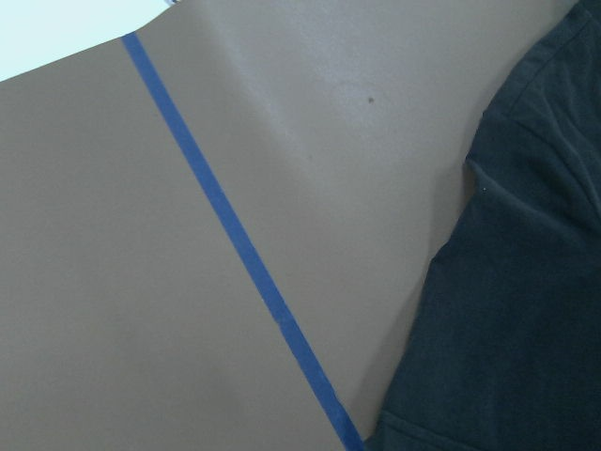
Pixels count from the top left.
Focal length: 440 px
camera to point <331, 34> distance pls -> 30.3 centimetres
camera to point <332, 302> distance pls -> 25.0 centimetres
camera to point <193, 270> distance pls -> 24.8 centimetres
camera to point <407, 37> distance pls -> 31.0 centimetres
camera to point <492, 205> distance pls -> 26.8 centimetres
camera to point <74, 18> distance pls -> 28.7 centimetres
